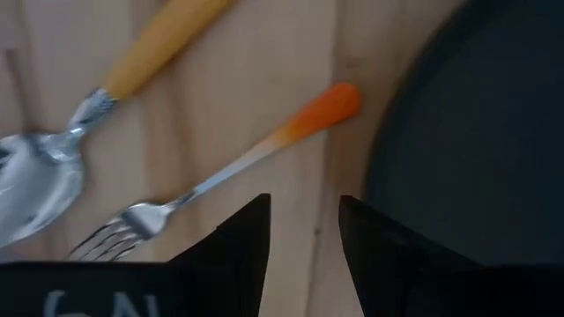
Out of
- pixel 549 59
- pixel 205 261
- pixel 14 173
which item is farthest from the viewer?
pixel 549 59

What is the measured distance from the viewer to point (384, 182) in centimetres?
15.1

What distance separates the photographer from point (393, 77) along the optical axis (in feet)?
0.460

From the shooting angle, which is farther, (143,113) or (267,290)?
(267,290)

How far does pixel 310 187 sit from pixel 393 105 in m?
0.060

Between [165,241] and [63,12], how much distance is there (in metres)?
0.115

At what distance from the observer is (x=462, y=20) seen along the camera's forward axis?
131 millimetres

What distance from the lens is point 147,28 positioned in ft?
0.381

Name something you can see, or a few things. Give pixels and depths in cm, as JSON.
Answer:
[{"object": "fork", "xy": [220, 176], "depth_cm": 14.4}, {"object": "spoon", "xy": [84, 123], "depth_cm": 12.6}]

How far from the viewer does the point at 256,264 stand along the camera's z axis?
7.7cm

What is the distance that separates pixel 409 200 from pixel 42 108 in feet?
0.607

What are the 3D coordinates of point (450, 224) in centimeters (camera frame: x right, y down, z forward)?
(9.5, 3.6, 16.1)

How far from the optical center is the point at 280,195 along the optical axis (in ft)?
0.500

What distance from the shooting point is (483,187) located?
0.157 m

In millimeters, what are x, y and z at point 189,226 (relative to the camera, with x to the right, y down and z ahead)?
(-51, 35, 154)

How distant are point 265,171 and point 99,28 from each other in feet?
0.320

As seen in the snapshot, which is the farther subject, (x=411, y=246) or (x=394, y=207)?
(x=394, y=207)

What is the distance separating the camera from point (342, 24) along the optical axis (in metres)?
0.129
